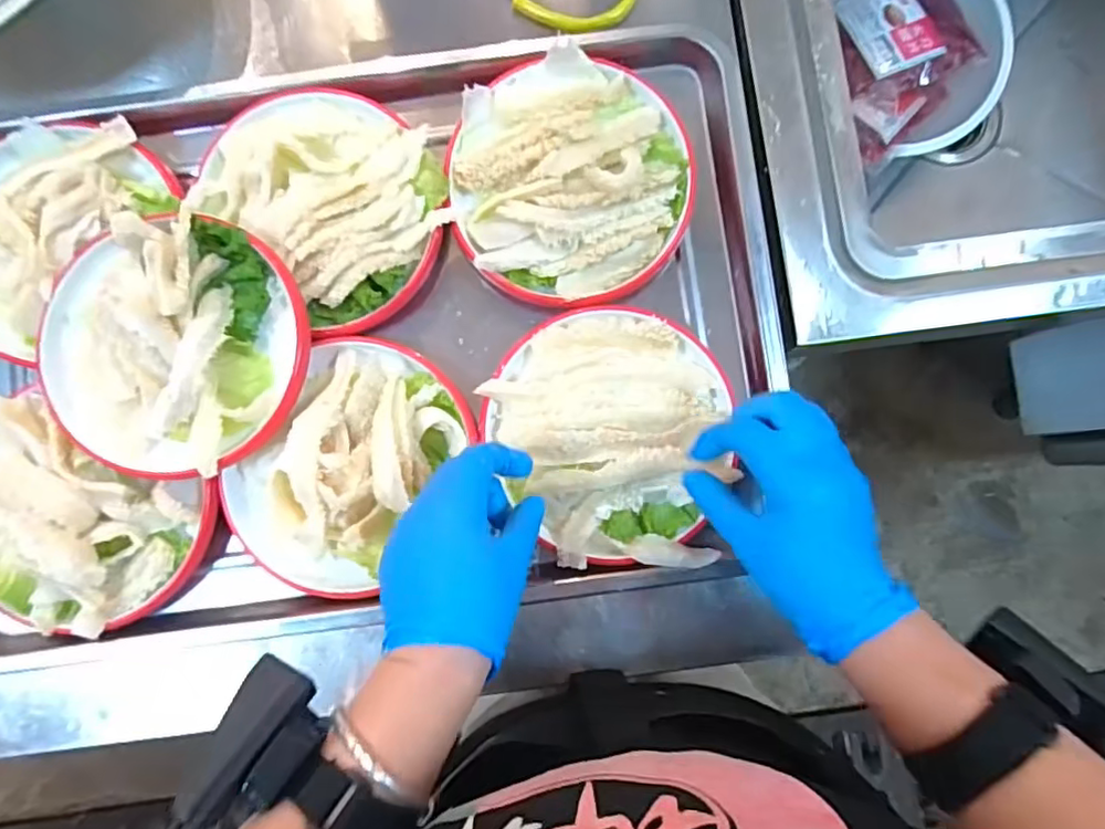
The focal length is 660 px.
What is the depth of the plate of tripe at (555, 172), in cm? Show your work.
Edge pixels: (569, 38), (569, 308)
Physical size ≈ 19.1 cm
Size in pixels = 308 - 38 = 270 px
Depth = focal length * physical size / size in pixels = 660 * 19.1 / 270 = 46.7 cm
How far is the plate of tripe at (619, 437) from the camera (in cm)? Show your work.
Edge pixels: (612, 306), (612, 567)
Physical size ≈ 17.6 cm
Size in pixels = 567 - 306 = 261 px
Depth = focal length * physical size / size in pixels = 660 * 17.6 / 261 = 44.5 cm
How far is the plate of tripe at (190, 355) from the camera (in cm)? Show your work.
Edge pixels: (37, 347), (310, 347)
Physical size ≈ 17.7 cm
Size in pixels = 310 - 37 = 273 px
Depth = focal length * physical size / size in pixels = 660 * 17.7 / 273 = 42.8 cm
